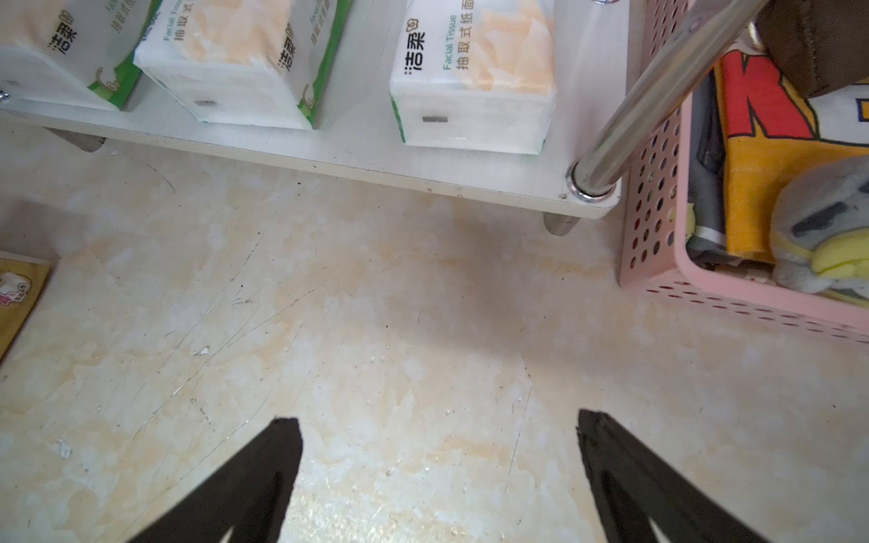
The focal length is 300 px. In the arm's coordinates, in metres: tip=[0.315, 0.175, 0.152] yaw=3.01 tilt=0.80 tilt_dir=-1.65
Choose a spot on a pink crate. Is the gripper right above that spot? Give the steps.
Pink crate: pixel (659, 270)
Going straight down, the gripper lands at: (448, 406)
Offset right in the picture ≈ 0.131 m
Offset up in the picture ≈ 0.079 m
Picture right, in the arm's axes = (cos(yaw), sin(yaw)) = (cos(3.01), sin(3.01)) = (-0.991, 0.131)
Picture up, in the arm's axes = (-sin(yaw), cos(yaw)) = (-0.131, -0.991)
Move = offset right * picture right + offset up * picture up = 0.131 * (-0.991, 0.131) + 0.079 * (-0.131, -0.991) = (-0.140, -0.061) m
Target = tip + move = (0.315, 0.175) + (-0.140, -0.061) = (0.175, 0.114) m
Distance to move = sqrt((-0.140)^2 + (-0.061)^2) = 0.153 m
Lined up (within 0.02 m)? 0.153 >= 0.02, so no
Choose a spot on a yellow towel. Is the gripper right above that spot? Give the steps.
Yellow towel: pixel (785, 132)
Going straight down, the gripper lands at: (448, 406)
Offset right in the picture ≈ 0.212 m
Offset up in the picture ≈ 0.155 m
Picture right, in the arm's axes = (cos(yaw), sin(yaw)) = (cos(3.01), sin(3.01)) = (-0.991, 0.131)
Picture up, in the arm's axes = (-sin(yaw), cos(yaw)) = (-0.131, -0.991)
Move = offset right * picture right + offset up * picture up = 0.212 * (-0.991, 0.131) + 0.155 * (-0.131, -0.991) = (-0.230, -0.126) m
Target = tip + move = (0.315, 0.175) + (-0.230, -0.126) = (0.085, 0.049) m
Distance to move = sqrt((-0.230)^2 + (-0.126)^2) = 0.262 m
Lined up (within 0.02 m)? 0.262 >= 0.02, so no
